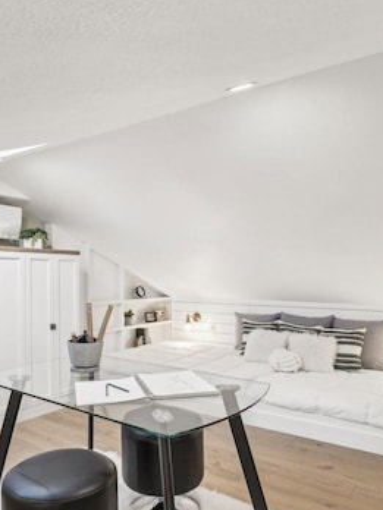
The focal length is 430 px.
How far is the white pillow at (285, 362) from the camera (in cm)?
384.2
